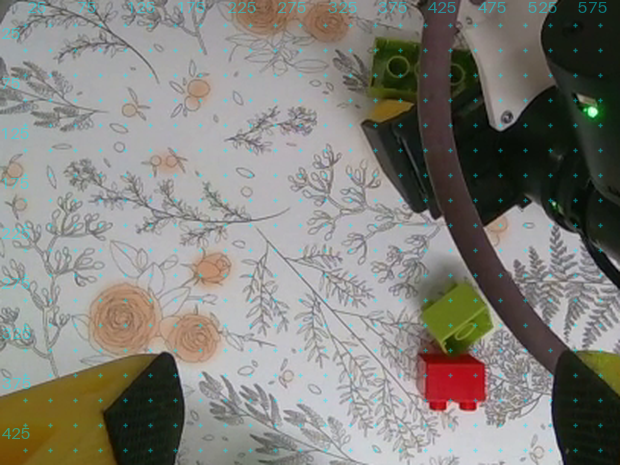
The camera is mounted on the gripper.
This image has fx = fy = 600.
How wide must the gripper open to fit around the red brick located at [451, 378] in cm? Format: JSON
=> {"answer_cm": 2.3}
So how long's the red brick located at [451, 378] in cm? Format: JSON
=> {"answer_cm": 3.3}
